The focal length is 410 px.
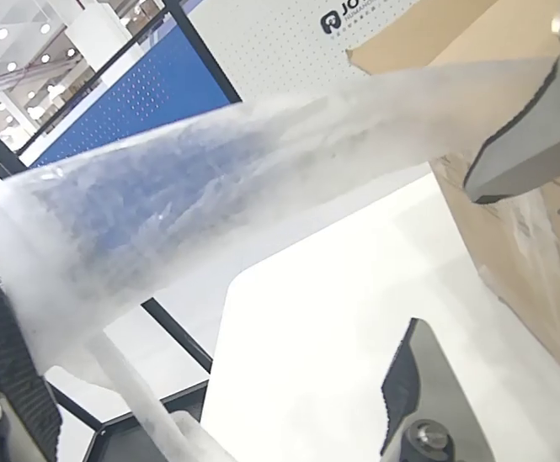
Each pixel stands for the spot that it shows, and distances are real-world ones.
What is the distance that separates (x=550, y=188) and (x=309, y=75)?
7.448 ft

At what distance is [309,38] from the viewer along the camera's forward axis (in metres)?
2.206

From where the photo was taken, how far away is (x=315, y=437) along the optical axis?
0.948 feet

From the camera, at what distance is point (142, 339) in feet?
6.384

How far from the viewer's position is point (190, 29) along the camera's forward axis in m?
2.151

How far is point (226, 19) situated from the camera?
7.055 ft

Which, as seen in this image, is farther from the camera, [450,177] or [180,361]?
[180,361]

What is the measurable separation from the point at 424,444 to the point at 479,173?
2.74 inches

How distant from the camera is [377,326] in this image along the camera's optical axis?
1.160 ft

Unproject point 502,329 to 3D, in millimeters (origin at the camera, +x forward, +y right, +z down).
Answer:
(293, 151, 68)

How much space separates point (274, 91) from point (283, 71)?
105 millimetres

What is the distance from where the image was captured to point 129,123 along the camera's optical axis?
232.2cm

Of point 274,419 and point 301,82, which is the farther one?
point 301,82

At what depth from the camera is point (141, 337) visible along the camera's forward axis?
6.438 feet

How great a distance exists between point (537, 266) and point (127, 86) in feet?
7.866

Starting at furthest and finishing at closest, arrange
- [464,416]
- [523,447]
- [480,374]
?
[480,374] → [523,447] → [464,416]

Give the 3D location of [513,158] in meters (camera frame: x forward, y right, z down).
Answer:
(0.106, 0.053, -0.016)

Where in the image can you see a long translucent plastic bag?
[194, 177]
